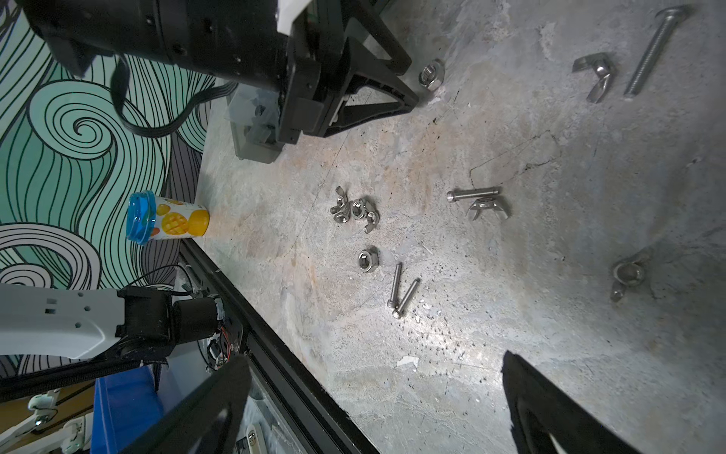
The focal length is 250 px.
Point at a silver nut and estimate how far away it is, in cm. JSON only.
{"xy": [366, 257], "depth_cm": 24.6}
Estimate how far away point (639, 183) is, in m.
0.133
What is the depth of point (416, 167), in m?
0.221
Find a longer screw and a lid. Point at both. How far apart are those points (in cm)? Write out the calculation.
Longer screw: pixel (414, 284), depth ~ 20.9 cm
Lid: pixel (142, 202), depth ~ 46.3 cm
Gap across the image ~ 45.8 cm
Depth gap = 46.3 - 20.9 = 25.4 cm
Total distance = sqrt(gap across the image**2 + depth gap**2) = sqrt(45.8**2 + 25.4**2) = 52.4 cm
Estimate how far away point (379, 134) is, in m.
0.252
